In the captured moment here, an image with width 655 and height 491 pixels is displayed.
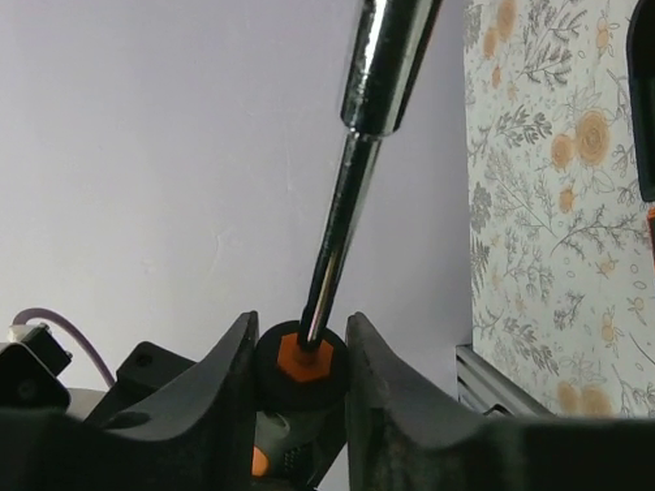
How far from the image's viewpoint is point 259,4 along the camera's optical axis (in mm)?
623

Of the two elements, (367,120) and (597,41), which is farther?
(597,41)

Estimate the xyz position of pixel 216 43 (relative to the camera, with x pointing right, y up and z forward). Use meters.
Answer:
(-0.136, 0.246, 0.624)

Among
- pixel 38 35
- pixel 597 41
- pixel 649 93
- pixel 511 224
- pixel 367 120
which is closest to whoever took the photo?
pixel 367 120

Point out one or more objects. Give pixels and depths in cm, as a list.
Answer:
- steel shaft (374, 113): 6.7 cm

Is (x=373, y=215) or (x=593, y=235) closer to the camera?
(x=593, y=235)

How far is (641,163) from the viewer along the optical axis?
271 millimetres

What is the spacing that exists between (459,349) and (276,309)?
0.250 m

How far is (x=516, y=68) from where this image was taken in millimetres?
474

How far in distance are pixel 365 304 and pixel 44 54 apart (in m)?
0.506

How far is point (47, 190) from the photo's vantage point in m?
0.626

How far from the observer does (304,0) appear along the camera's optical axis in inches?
24.66

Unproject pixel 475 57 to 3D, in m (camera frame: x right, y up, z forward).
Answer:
(0.160, 0.203, 0.564)

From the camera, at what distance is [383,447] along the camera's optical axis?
0.229ft

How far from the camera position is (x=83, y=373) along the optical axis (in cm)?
65.6

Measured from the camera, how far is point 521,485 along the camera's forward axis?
3.3 cm

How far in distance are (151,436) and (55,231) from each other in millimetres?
657

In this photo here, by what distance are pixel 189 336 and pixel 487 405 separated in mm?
382
